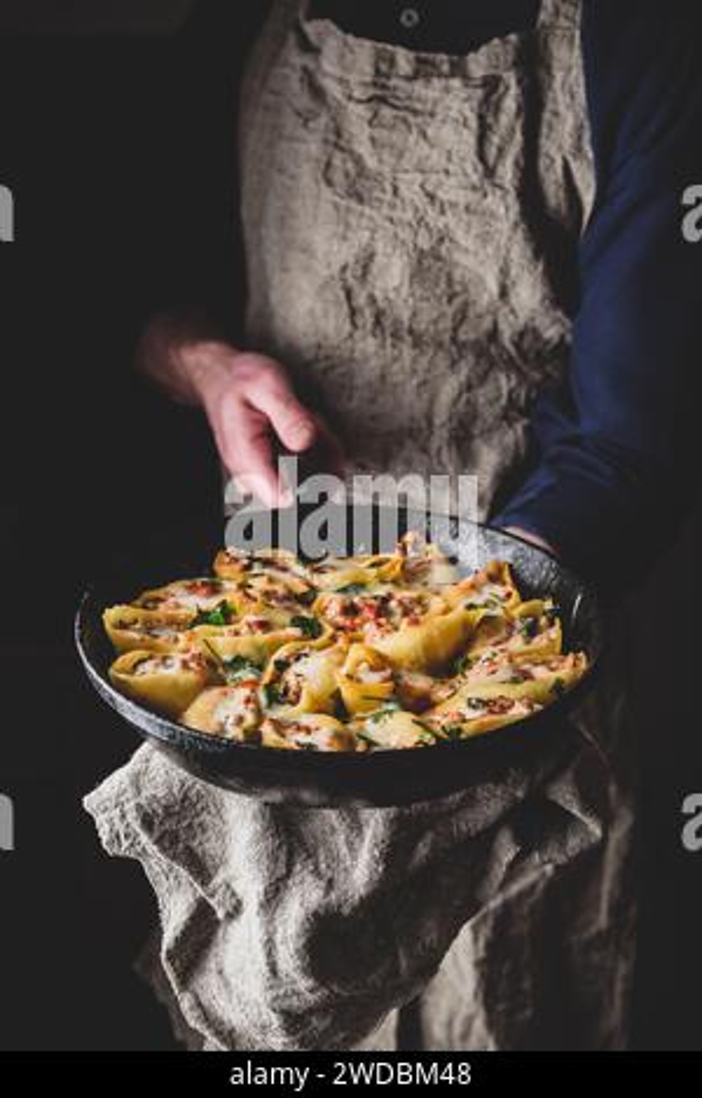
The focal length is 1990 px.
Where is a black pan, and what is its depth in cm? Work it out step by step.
Location: (347, 766)
Edge pixels: (99, 691), (595, 673)
Apparent span = √((595 - 99)² + (691 - 673)²) = 496 px
Actual span ≈ 26.1 cm
Distance = focal length × actual span / apparent span = 1990 × 26.1 / 496 = 104.7 cm
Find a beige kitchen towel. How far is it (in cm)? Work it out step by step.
Location: (345, 895)
Edge pixels: (162, 918), (602, 843)
Apparent span = √((602 - 162)² + (918 - 843)²) = 446 px
Actual span ≈ 26.4 cm
Distance = focal length × actual span / apparent span = 1990 × 26.4 / 446 = 117.8 cm
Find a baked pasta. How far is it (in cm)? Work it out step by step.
Location: (342, 652)
Edge pixels: (113, 642), (586, 656)
Apparent span = √((586 - 113)² + (656 - 642)²) = 473 px
Actual span ≈ 27.7 cm
Distance = focal length × actual span / apparent span = 1990 × 27.7 / 473 = 116.5 cm
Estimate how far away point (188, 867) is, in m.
1.170
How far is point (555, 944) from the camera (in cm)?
160.2
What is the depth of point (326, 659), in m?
1.146
